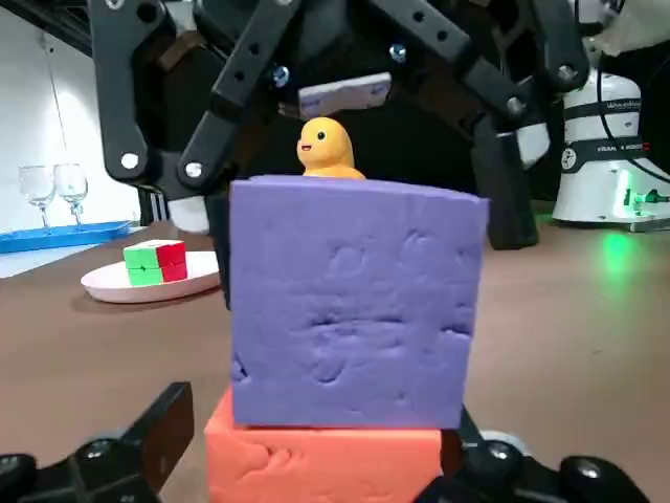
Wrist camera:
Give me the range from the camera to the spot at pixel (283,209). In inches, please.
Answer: About 3.6 inches from the camera.
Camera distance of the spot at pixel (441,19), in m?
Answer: I'd say 0.144 meters.
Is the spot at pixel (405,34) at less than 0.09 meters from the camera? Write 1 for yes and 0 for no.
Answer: 0
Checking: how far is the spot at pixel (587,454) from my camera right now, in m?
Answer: Somewhere near 0.175 meters.
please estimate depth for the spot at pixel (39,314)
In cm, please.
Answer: The camera is 42.4 centimeters from the spot at pixel (39,314).
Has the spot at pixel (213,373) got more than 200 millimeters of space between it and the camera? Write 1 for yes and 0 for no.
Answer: 1
